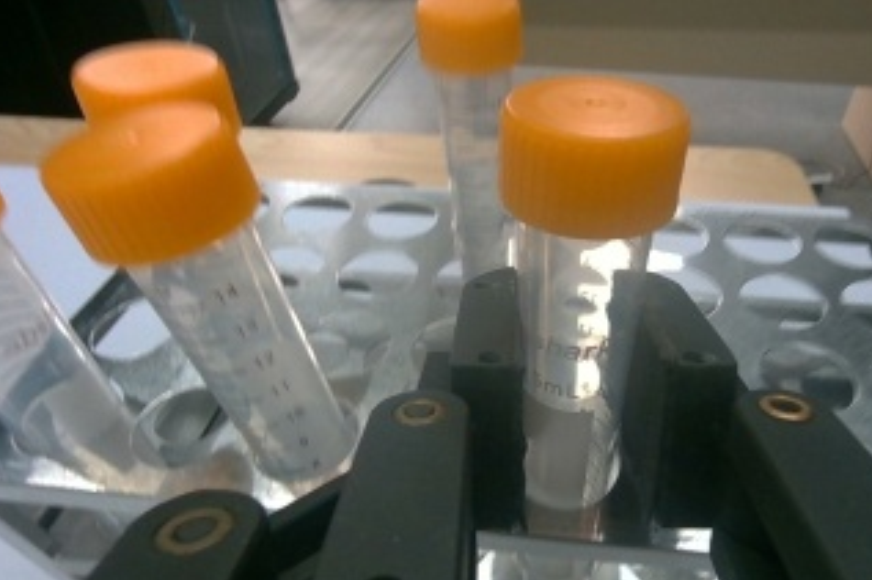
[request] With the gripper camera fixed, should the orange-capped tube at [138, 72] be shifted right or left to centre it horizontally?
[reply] Right
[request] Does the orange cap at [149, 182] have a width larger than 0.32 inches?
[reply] Yes
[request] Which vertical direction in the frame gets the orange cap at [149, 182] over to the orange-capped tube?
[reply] Up
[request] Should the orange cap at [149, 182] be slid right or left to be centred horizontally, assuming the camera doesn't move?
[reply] Right
